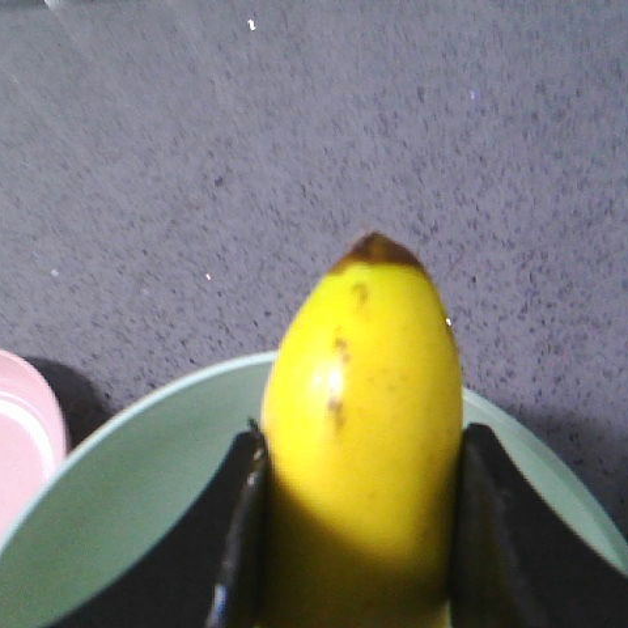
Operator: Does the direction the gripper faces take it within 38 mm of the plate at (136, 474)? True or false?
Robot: false
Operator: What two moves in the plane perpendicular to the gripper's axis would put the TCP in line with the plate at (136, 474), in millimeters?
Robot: left by 69; down by 64
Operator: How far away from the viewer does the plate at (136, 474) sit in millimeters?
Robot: 223
